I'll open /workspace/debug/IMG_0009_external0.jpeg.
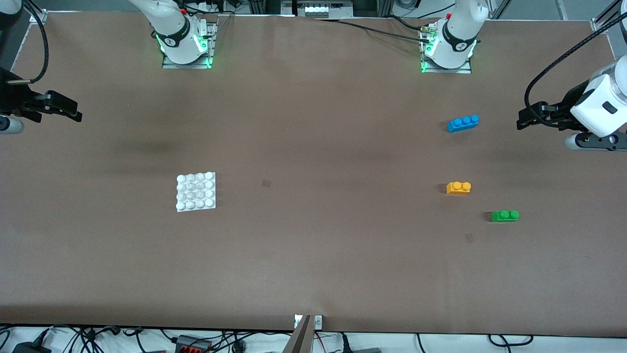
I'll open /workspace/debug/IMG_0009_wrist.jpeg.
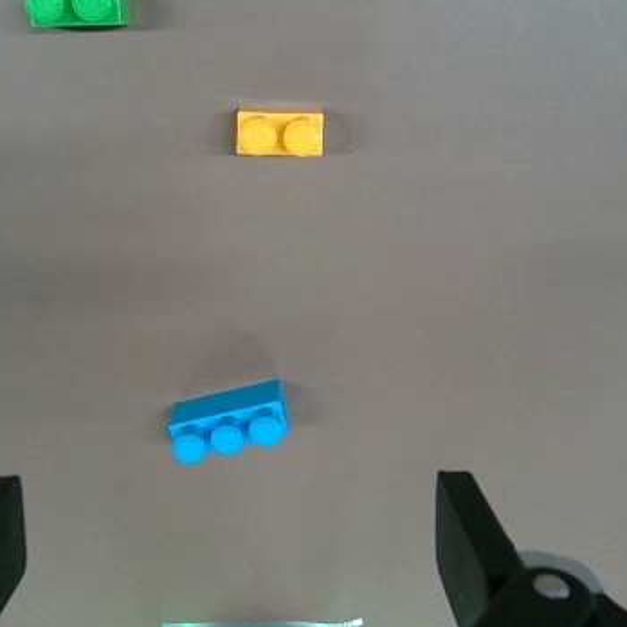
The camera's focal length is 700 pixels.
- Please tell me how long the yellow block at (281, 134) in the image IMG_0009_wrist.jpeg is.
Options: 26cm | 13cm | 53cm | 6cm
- 6cm
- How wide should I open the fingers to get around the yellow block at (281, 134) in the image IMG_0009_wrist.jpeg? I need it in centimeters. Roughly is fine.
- 3cm.
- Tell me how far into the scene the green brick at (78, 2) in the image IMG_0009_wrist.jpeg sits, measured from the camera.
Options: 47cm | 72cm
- 47cm
